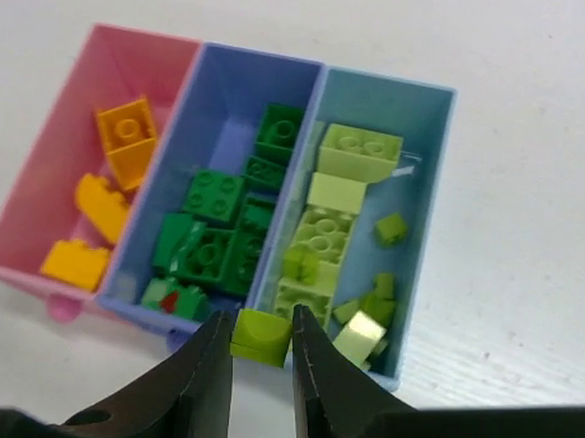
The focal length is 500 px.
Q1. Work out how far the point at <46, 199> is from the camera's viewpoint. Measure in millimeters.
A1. 299 mm

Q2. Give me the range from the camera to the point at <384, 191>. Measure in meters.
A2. 0.334 m

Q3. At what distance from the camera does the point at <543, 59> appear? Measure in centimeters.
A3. 37.6 cm

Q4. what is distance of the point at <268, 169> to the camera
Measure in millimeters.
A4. 328 mm

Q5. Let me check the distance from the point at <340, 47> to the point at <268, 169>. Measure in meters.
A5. 0.126 m

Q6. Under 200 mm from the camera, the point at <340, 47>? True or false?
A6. false

